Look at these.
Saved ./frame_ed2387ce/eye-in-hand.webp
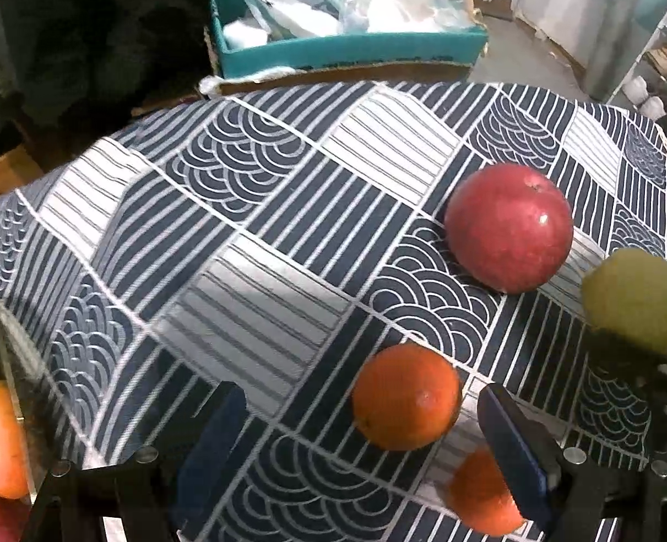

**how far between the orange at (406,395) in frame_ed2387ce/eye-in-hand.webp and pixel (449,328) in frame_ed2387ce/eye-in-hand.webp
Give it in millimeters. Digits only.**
68

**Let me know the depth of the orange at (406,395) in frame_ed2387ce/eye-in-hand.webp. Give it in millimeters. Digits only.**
118

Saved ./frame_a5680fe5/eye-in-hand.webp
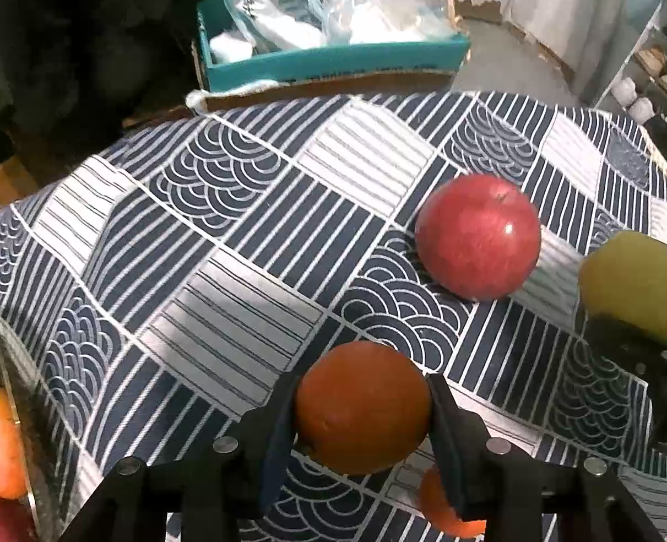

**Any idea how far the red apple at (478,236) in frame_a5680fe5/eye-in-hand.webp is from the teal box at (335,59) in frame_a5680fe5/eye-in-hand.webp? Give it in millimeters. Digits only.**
305

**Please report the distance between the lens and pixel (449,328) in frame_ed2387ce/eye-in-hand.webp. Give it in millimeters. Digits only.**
173

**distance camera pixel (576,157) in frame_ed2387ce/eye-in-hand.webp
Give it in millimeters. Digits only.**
230

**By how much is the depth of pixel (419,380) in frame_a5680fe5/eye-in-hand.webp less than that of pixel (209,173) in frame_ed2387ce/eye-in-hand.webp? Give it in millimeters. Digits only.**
92

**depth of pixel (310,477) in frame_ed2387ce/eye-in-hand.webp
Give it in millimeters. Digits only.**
131

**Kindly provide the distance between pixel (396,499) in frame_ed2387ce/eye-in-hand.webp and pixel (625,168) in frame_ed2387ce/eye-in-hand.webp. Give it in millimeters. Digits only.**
363

